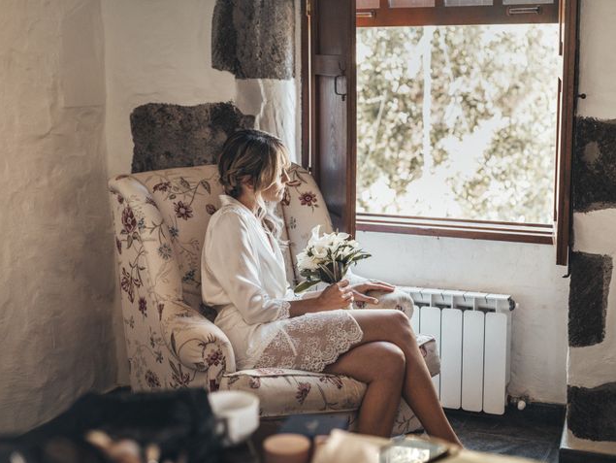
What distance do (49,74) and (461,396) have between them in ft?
6.75

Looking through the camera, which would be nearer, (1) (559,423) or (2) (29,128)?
(2) (29,128)

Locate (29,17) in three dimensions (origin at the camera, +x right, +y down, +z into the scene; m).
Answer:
(-0.96, -0.73, 3.00)

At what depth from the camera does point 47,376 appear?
319cm

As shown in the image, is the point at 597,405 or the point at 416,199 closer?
the point at 597,405

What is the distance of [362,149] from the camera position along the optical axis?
13.4 ft

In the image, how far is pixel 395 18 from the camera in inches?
146

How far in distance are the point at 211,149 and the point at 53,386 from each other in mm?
1069

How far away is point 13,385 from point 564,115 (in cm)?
207

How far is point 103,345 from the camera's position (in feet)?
11.6

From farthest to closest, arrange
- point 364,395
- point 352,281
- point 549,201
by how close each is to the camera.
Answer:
point 549,201 → point 352,281 → point 364,395

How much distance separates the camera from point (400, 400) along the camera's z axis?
8.91 ft

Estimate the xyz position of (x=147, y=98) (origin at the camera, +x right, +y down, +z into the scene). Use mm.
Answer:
(-624, -518, 3410)

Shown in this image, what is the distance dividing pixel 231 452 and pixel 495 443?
203cm

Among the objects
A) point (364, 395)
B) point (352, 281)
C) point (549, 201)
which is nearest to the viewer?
point (364, 395)

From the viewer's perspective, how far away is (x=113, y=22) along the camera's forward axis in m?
3.38

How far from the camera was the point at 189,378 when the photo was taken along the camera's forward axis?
269cm

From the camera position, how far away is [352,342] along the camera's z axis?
2.72 meters

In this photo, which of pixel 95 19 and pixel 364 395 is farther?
pixel 95 19

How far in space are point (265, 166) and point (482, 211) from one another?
1377mm

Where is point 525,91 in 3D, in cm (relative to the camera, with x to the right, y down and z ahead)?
(92, -59, 371)

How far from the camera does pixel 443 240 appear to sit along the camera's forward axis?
372 centimetres

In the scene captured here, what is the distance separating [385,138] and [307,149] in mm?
546
